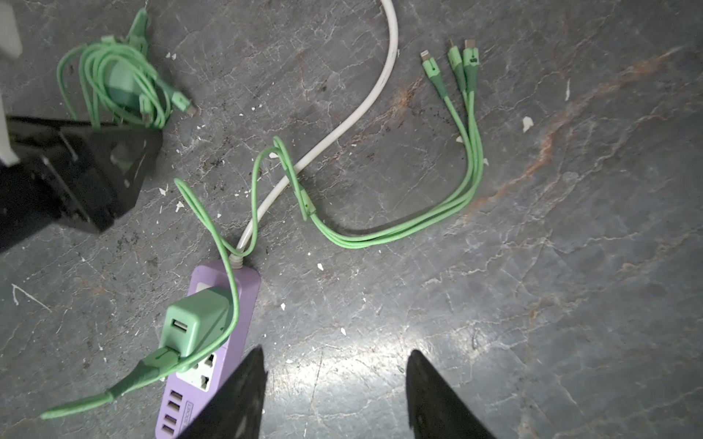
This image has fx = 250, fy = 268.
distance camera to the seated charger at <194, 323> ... 16 centimeters
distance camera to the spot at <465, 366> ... 20 centimeters
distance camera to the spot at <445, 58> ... 20 centimeters
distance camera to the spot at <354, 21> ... 21 centimeters
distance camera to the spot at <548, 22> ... 18 centimeters
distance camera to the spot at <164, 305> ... 25 centimeters
